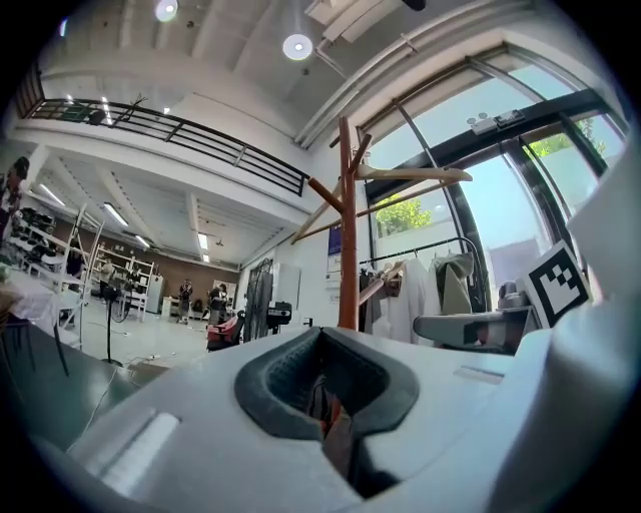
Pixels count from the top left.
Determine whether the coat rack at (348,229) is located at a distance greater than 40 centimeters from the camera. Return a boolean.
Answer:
False
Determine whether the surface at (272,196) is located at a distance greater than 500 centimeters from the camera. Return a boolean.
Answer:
False
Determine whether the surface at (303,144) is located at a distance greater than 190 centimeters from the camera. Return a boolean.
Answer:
True
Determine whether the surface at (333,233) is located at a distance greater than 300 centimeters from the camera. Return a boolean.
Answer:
False
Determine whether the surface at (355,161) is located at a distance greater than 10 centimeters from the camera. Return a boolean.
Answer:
True
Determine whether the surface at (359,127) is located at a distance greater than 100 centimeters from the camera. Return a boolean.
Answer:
True
